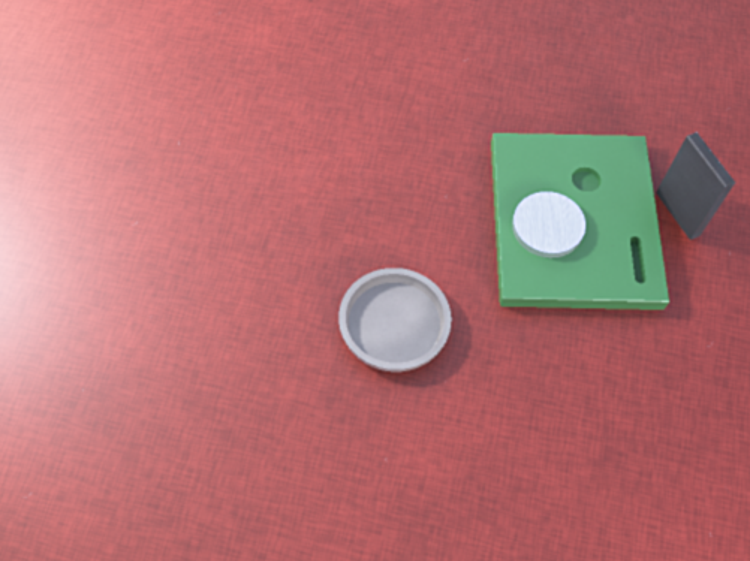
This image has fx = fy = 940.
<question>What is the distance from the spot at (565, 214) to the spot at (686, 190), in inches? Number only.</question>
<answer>2.9</answer>
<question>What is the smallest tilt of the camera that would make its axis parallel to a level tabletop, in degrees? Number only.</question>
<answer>62</answer>
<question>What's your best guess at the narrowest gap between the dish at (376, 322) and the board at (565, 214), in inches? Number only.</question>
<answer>1.3</answer>
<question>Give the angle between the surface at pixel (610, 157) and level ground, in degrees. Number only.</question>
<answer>0</answer>
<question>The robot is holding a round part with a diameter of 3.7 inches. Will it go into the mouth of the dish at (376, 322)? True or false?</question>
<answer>false</answer>
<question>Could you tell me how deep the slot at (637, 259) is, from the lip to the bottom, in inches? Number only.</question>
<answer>0.3</answer>
